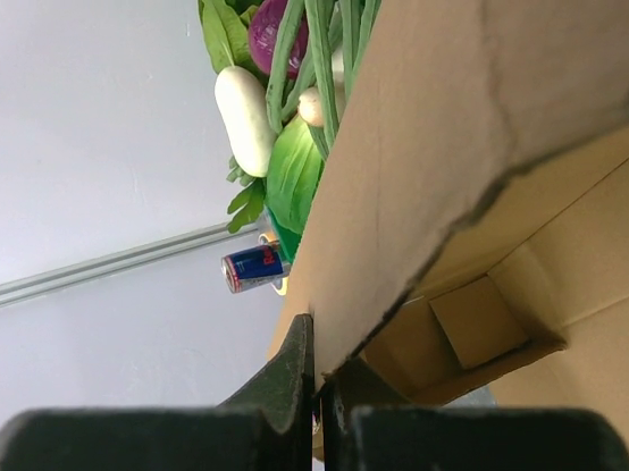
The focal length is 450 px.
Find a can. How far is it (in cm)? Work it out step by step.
Location: (259, 266)
Endpoints: (224, 277), (284, 257)
Size in pixels = √((284 - 224)² + (277 - 257)²) = 63 px
True size ≈ 8.1 cm
Distance = focal length × true size / size in pixels = 450 × 8.1 / 63 = 57.9 cm
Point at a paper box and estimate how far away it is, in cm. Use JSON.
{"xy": [430, 209], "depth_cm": 6.5}
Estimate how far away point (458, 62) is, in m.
0.063
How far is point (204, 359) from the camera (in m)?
0.835
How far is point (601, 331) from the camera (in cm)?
26.0
